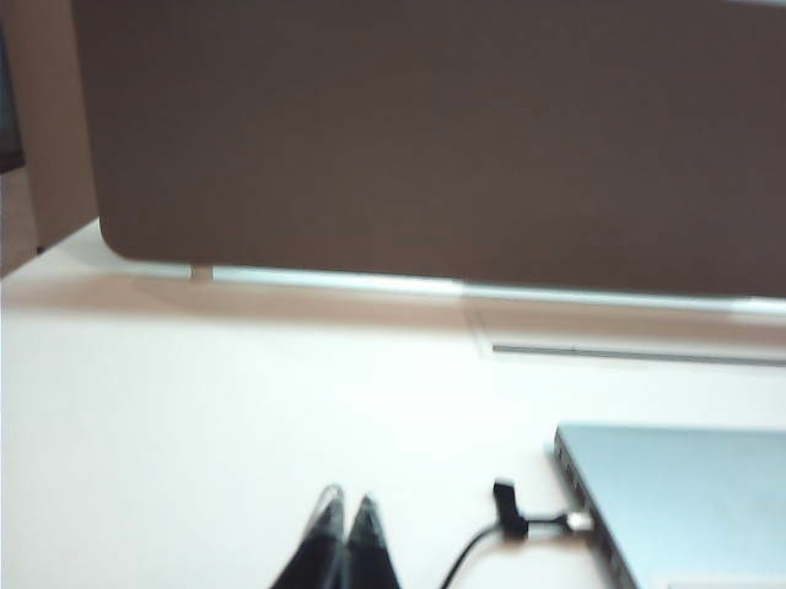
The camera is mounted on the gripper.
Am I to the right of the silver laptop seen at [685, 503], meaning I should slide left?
Nope
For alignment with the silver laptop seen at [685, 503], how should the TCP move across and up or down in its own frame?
Right: 0.179 metres and down: 0.196 metres.
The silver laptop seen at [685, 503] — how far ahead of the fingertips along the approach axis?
Roughly 0.174 metres.
